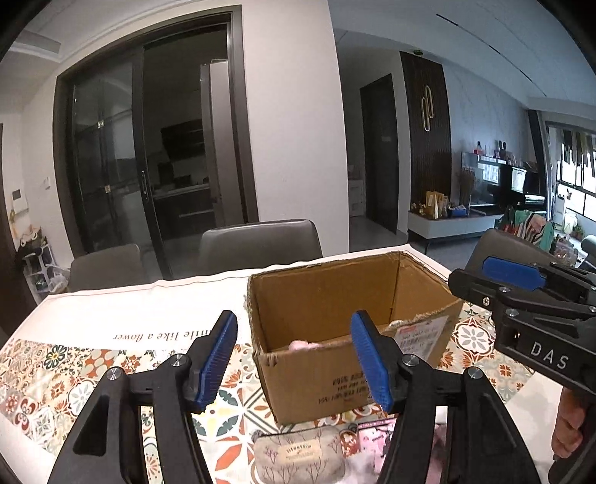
Prompt: Check: the spot at [301, 272] nearer than 0.7 m to camera? Yes or no?
Response: yes

Prompt: Estimate how far from the lens the spot at [372, 226] is. In m, please.
Response: 3.209

Prompt: Determine whether the spot at [102, 278] is located at a distance greater than 1.4 m from the camera. Yes or no?
Response: no

Prompt: From the viewpoint of this shot, is the spot at [213, 77] under 3 m away? Yes or no?
Response: yes

Prompt: Estimate how far from the lens the spot at [401, 316] is. In m, please.
Response: 0.346

Prompt: How far from the camera would you say the spot at [174, 84] is? In m, please.
Response: 1.739

Prompt: What's the range from the camera to the spot at [384, 295]? In m, please.
Response: 0.357

